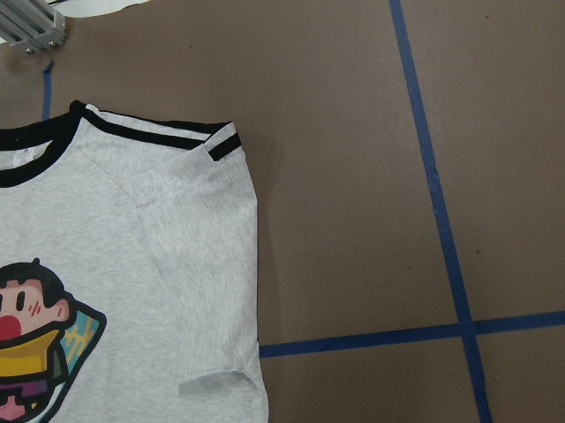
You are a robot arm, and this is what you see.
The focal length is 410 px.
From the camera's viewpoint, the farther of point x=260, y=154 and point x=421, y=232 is point x=260, y=154.
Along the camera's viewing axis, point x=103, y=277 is 39.9 centimetres out.
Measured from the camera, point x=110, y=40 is 47.5 centimetres away.
